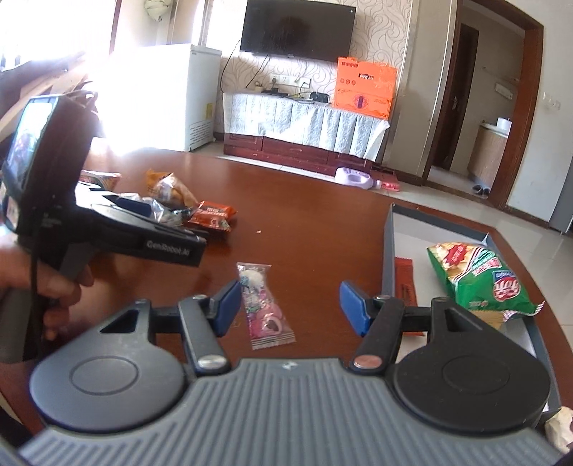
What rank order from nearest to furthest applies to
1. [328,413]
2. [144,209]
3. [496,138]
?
1. [328,413]
2. [144,209]
3. [496,138]

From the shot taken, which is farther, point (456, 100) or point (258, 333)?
point (456, 100)

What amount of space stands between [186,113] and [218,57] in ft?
2.19

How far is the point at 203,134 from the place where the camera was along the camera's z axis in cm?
217.6

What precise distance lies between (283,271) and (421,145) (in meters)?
2.26

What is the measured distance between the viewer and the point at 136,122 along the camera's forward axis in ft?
6.15

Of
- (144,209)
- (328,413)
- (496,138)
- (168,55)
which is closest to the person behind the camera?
(328,413)

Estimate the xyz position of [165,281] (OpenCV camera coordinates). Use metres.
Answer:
(-0.122, 0.056, 0.231)

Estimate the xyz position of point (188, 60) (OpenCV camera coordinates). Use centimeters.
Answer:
(-74.3, -117.9, 155.3)

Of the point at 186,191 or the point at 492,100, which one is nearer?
the point at 186,191

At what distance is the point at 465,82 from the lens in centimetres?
261.0

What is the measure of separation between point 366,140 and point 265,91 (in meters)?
1.01

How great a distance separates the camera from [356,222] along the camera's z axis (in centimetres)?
39.4

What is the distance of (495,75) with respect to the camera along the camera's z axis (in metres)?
2.38

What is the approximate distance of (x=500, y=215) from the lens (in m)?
2.00

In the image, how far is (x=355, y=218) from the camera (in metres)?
0.40

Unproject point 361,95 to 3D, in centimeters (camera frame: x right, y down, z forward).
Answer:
(48.7, -89.1, 165.9)

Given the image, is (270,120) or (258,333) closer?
(258,333)

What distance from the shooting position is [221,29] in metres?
1.95

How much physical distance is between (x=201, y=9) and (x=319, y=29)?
3.944 feet

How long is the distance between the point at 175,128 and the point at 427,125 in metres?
2.09

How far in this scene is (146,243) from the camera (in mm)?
161

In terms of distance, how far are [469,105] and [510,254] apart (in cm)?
350.0
